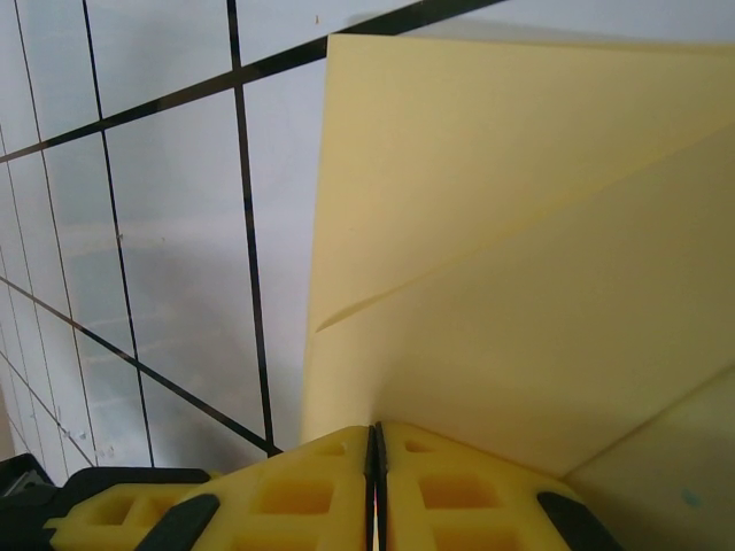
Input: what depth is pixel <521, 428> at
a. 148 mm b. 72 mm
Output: b
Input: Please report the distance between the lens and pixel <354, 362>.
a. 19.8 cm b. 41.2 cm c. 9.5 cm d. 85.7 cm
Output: c
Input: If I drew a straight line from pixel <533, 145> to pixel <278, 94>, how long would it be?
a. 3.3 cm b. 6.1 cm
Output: b
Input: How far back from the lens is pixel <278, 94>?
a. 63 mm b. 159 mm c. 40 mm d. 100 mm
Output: d
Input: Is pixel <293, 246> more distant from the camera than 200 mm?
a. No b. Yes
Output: a
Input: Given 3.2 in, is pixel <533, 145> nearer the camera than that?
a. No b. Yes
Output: b
